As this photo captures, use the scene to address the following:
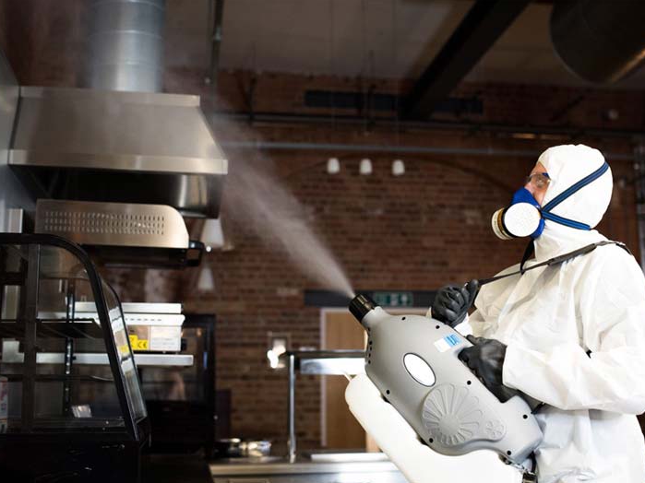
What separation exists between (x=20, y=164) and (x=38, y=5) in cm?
161

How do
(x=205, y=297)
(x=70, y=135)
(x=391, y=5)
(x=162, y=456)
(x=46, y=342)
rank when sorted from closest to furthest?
1. (x=46, y=342)
2. (x=70, y=135)
3. (x=162, y=456)
4. (x=391, y=5)
5. (x=205, y=297)

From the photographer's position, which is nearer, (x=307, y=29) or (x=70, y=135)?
(x=70, y=135)

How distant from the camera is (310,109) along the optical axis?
8258 millimetres

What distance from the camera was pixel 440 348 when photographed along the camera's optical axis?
72.2 inches

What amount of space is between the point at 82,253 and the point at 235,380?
19.4 ft

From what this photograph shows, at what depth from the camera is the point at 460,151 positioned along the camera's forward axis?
8249 millimetres

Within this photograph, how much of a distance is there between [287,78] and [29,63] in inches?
162

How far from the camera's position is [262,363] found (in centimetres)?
800

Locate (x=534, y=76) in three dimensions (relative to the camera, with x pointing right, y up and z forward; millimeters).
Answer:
(2121, 1655, 8415)

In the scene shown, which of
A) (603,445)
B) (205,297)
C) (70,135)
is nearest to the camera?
(603,445)

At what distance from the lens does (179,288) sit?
26.1 ft

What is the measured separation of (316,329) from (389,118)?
217cm

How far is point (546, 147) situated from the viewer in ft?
27.6

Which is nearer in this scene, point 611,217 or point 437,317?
point 437,317

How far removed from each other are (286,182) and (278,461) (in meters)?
4.74

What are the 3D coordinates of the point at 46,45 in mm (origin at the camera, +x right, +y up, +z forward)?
(-1571, 1117, 4814)

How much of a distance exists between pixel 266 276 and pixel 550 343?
633cm

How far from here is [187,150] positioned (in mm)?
3527

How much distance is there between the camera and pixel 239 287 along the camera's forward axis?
8076 millimetres

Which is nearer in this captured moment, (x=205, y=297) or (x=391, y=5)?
(x=391, y=5)

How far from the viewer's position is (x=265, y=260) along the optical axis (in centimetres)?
817

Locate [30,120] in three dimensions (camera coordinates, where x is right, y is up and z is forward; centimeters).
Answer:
(-117, 49, 341)
